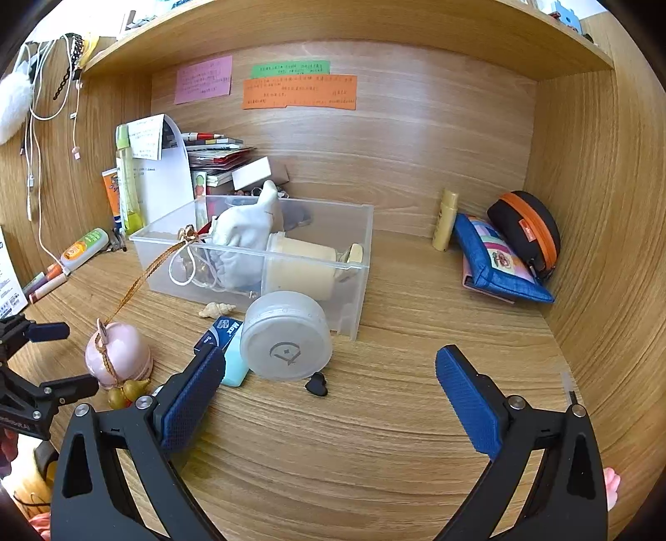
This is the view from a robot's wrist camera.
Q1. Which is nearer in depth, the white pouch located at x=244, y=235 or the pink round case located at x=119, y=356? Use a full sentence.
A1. Out of the white pouch located at x=244, y=235 and the pink round case located at x=119, y=356, closest to the camera is the pink round case.

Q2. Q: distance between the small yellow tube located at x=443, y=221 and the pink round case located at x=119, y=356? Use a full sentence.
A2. The pink round case located at x=119, y=356 lies at a distance from the small yellow tube located at x=443, y=221 of about 445 mm.

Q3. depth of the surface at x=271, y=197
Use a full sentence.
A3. The surface at x=271, y=197 is at a depth of 248 mm.

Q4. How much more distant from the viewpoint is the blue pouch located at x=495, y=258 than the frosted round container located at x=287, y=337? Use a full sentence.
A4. The distance from the camera to the blue pouch located at x=495, y=258 exceeds that to the frosted round container located at x=287, y=337 by 98 mm.

